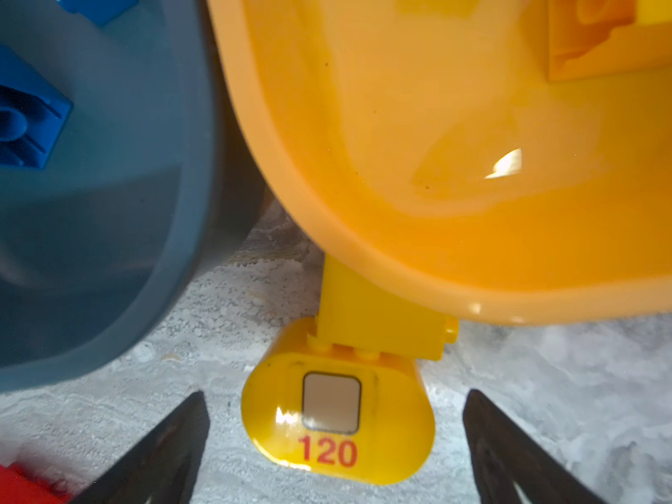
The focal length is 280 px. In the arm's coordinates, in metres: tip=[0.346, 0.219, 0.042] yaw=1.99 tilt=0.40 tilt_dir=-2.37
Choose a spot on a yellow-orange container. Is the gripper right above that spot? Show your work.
Yellow-orange container: pixel (520, 198)
Going straight down, the gripper lands at: (330, 403)
Gap right in the image ≈ 0.066 m
Gap up in the image ≈ 0.066 m
Image right, in the arm's axes = (cos(yaw), sin(yaw)) = (cos(1.99), sin(1.99)) = (-0.407, 0.913)
Image up, in the arm's axes = (-sin(yaw), cos(yaw)) = (-0.913, -0.407)
Move = gap right × image right + gap up × image up = 0.066 × (-0.407, 0.913) + 0.066 × (-0.913, -0.407) = (-0.087, 0.033) m
New position = tip + move = (0.346, 0.219) + (-0.087, 0.033) = (0.259, 0.252) m
Length of the move = √((-0.087)² + 0.033²) = 0.093 m
Lined up (within 0.02 m)? 0.093 ≥ 0.02, so no
